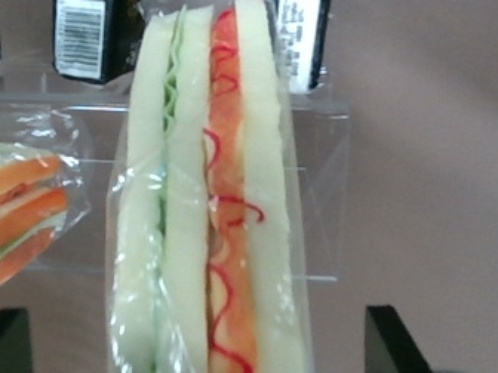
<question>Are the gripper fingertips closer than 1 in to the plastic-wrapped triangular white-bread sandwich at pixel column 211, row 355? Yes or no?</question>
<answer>Yes.</answer>
